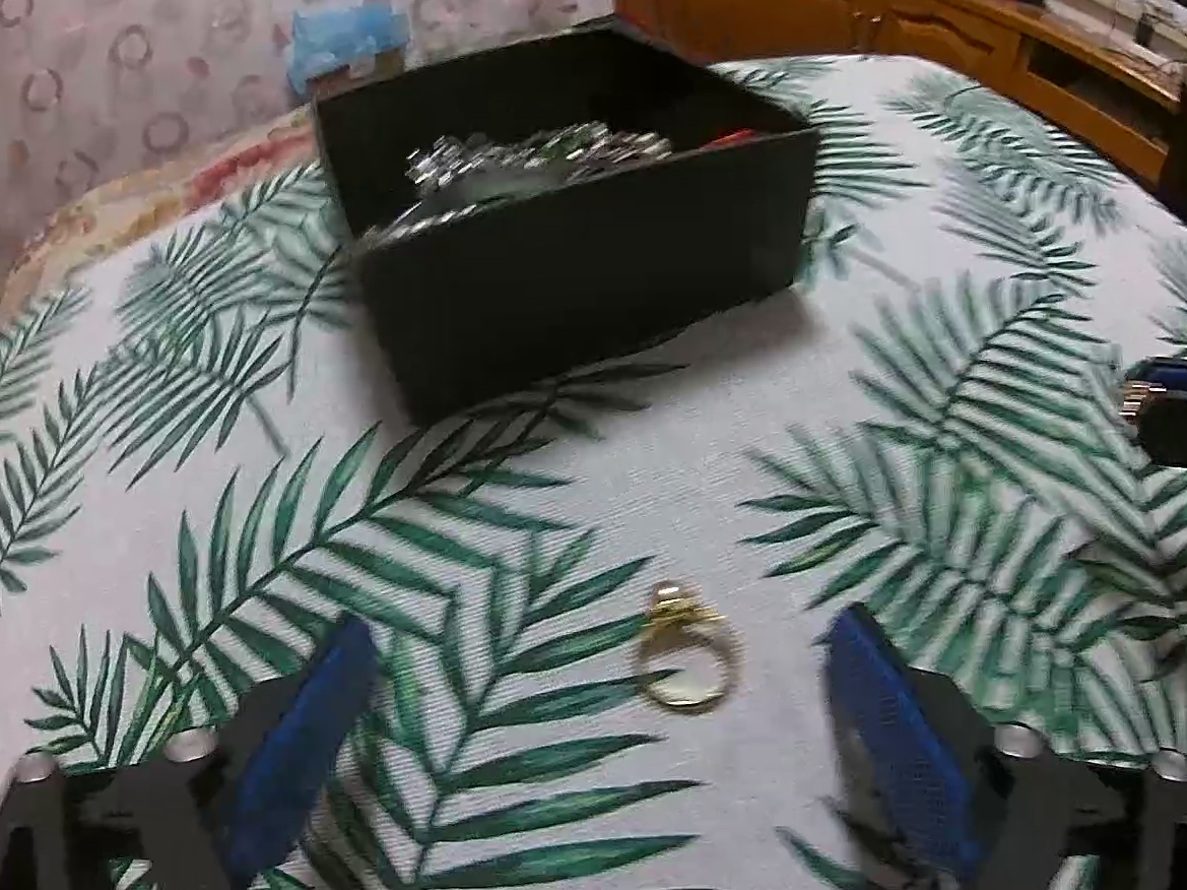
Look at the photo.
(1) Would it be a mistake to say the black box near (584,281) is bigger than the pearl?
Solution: no
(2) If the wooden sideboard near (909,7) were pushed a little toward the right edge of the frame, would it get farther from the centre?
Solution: yes
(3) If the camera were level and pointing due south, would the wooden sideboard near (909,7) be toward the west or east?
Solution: west
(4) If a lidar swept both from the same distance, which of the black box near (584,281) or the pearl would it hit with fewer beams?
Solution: the pearl
